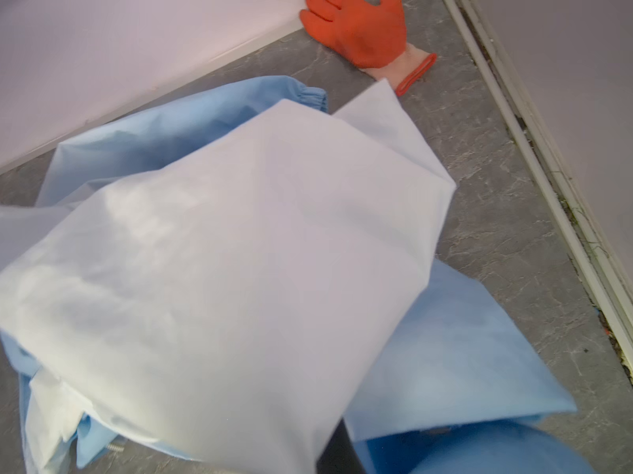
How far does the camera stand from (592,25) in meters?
0.265

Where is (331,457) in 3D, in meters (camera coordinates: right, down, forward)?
(0.003, 0.048, 0.063)

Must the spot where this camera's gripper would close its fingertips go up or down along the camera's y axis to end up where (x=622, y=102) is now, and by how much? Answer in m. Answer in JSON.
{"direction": "up", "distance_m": 0.167}

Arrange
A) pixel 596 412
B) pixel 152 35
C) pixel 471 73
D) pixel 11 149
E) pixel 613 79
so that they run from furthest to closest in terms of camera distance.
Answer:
1. pixel 11 149
2. pixel 152 35
3. pixel 471 73
4. pixel 596 412
5. pixel 613 79

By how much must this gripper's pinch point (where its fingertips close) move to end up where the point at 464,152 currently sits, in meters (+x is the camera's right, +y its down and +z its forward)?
(0.192, -0.150, 0.249)

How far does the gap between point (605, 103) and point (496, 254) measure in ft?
0.558

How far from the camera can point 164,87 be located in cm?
45.3

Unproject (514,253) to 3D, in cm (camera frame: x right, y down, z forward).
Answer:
(22.9, 1.7, 31.8)

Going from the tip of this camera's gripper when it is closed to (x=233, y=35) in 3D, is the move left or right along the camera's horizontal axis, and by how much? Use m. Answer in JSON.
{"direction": "left", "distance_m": 0.134}

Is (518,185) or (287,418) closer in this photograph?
(287,418)

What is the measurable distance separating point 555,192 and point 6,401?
2.754ft

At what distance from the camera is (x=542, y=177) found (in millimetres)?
327

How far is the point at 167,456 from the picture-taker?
13.97 inches

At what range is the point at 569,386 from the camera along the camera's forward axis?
292mm

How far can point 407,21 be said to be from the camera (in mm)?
383

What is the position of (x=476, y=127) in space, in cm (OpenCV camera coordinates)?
(20.5, -13.2, 34.6)

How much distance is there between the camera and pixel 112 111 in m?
0.473

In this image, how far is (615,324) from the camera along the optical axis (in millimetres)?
293

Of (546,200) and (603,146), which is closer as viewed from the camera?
(603,146)

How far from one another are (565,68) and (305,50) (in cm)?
32.7

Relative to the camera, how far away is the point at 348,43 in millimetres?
376

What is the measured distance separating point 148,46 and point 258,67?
177mm

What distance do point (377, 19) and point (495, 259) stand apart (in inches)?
13.28

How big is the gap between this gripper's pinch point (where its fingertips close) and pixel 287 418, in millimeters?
26

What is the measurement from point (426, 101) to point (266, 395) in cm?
39.3

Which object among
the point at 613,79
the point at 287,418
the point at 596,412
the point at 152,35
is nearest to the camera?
the point at 287,418

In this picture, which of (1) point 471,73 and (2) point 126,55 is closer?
(1) point 471,73
